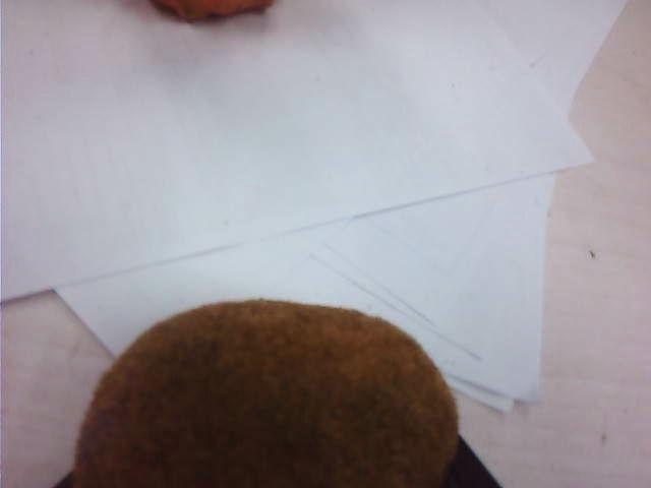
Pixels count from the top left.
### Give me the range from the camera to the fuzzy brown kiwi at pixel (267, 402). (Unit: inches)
The depth is 3.1 in.

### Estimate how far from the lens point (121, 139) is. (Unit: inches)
Maybe 6.2 in.

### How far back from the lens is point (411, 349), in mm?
Estimated at 96 mm.

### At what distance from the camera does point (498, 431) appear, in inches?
Estimated at 5.4 in.

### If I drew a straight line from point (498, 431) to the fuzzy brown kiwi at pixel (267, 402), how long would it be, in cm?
Roughly 8.8 cm in a straight line.

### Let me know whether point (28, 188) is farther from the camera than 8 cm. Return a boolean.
True

